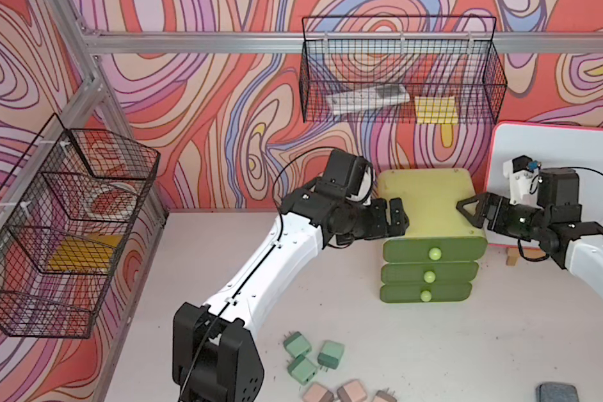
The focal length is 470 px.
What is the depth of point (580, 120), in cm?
106.7
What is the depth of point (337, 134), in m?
1.10
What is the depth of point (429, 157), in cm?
115.1
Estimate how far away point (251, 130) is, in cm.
108.5
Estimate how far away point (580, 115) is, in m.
1.06
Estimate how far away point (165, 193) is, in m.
1.21
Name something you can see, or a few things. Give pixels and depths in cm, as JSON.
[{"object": "green plug two", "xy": [331, 351], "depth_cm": 95.5}, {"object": "green plug three", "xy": [301, 368], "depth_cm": 92.3}, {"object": "green plug one", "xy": [296, 344], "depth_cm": 96.1}, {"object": "pink plug one", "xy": [316, 395], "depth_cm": 90.1}, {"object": "grey box in back basket", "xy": [355, 98], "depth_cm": 90.3}, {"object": "pink plug two", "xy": [354, 392], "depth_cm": 89.7}]
